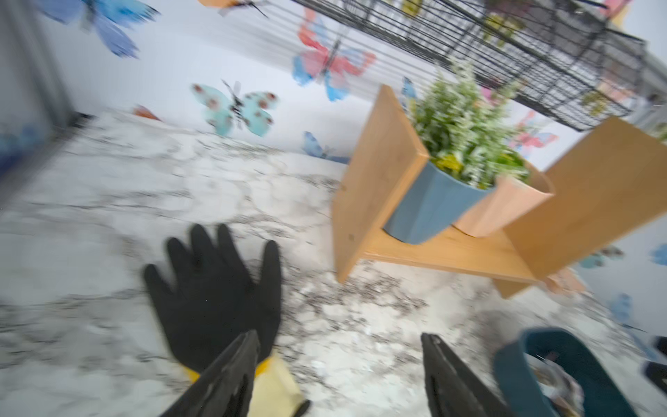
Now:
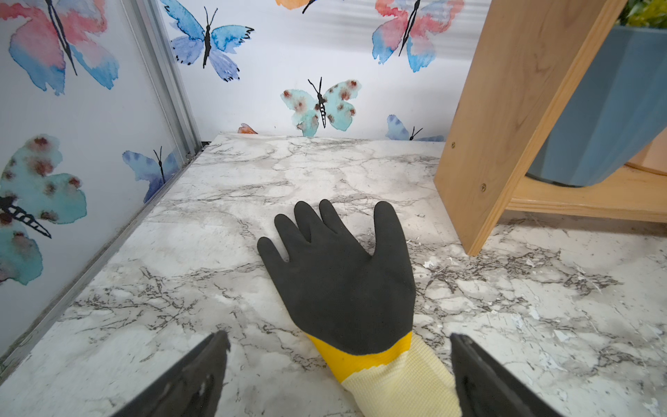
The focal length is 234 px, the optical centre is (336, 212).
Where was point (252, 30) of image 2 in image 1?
[157, 13]
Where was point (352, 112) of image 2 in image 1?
[270, 121]
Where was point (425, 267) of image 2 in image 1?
[301, 293]
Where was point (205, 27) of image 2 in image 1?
out of view
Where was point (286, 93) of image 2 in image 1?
[196, 86]
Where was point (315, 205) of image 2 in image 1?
[213, 226]
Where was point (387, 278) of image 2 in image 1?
[260, 312]
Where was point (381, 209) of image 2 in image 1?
[269, 247]
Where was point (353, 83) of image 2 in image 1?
[272, 96]
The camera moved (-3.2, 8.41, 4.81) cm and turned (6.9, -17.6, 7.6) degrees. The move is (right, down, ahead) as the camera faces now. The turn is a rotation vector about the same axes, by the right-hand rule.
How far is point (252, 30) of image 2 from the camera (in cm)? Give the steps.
In image 1: (157, 13)
Lens distortion: small, but non-square pixels can throw off triangulation
Estimated depth ~ 38.4 cm
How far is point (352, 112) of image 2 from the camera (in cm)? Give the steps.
In image 1: (270, 121)
Lens distortion: small
With the camera's turn undone = (270, 121) rotated by (-6.9, 17.6, -7.6) degrees = (336, 159)
Parallax in y = 159 - 112 = 47 px
Pixels from centre = 159 - 212 = -53 px
Depth = (focal length * move down - pixels from centre * move ahead) / parallax = (234 * 8.41 - (-53) * 4.81) / 47 = (1967.94 - (-254.93)) / 47 = 2222.87 / 47 = 47.3 cm
